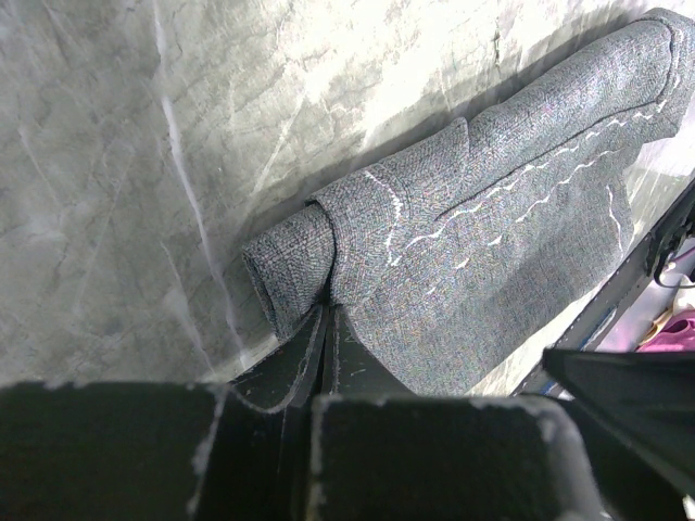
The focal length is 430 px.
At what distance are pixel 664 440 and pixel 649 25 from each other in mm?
192

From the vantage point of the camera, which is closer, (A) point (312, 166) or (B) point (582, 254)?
(A) point (312, 166)

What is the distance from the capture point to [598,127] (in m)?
0.213

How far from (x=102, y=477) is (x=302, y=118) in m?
0.107

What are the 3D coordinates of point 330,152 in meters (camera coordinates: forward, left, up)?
(0.132, 0.005, 0.034)

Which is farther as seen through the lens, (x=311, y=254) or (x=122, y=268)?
(x=311, y=254)

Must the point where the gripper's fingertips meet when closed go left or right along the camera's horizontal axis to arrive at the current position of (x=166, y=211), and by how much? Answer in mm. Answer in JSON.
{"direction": "left", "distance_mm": 39}

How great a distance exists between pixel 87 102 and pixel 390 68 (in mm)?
86

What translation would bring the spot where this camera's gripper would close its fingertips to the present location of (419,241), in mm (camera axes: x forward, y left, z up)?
(18, -35, 26)

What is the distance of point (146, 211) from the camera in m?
0.103

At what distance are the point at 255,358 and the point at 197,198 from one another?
0.064 meters

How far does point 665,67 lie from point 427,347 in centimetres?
19.0

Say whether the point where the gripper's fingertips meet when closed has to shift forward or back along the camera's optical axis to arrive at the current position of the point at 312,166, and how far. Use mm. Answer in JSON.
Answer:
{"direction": "back", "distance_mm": 20}

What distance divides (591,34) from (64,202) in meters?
0.231

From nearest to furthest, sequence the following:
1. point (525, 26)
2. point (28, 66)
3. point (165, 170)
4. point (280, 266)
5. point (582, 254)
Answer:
point (28, 66), point (165, 170), point (280, 266), point (525, 26), point (582, 254)

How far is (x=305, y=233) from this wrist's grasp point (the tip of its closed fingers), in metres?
0.036

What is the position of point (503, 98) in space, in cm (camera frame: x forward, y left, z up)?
(17.8, -6.6, 7.0)

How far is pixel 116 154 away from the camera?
9.4cm

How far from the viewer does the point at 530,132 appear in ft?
0.571

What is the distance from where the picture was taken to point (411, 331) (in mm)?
189

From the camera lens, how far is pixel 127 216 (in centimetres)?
10.1

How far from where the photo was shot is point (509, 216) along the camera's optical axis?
0.202m

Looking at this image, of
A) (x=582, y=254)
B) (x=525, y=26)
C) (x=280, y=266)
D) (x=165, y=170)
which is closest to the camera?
(x=165, y=170)

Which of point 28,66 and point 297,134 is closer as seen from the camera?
point 28,66

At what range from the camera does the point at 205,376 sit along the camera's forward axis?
13.7cm

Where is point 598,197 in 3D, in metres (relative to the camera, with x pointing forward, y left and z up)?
(0.259, -0.156, 0.041)

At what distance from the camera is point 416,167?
0.145 metres
